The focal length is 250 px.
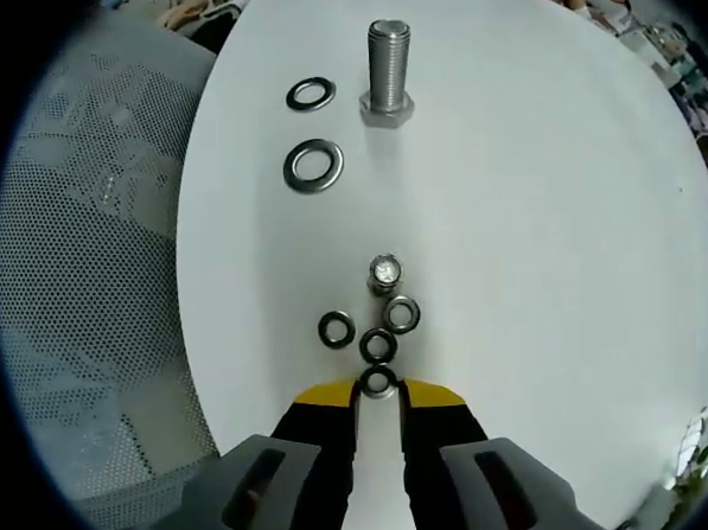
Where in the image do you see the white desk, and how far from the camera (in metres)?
[542, 224], 0.124 metres

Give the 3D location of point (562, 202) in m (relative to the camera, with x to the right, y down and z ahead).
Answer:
(0.142, -0.045, 0.124)

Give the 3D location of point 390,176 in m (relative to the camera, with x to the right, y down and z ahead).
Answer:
(0.020, -0.051, 0.136)

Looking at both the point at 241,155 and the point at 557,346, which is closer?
the point at 557,346

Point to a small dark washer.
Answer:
(378, 382)

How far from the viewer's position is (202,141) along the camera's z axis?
15.6 cm

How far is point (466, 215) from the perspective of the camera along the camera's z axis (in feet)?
0.425

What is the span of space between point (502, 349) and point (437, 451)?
0.085 metres

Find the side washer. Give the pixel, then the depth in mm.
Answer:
[337, 330], 129 mm

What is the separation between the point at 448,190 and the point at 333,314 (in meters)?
0.094

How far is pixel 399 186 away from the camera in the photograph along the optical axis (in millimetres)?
135

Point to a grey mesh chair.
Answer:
[91, 283]

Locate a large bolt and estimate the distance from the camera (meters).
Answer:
(387,70), 0.098 meters

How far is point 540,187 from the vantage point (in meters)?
0.127

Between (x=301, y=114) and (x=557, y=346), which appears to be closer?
(x=557, y=346)

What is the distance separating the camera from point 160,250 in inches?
6.38

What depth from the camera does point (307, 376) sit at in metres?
0.128

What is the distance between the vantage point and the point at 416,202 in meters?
0.133

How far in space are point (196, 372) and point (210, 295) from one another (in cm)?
5.6

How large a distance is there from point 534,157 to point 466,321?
0.410ft

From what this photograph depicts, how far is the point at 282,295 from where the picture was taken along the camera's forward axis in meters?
0.134

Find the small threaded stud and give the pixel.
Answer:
[384, 273]
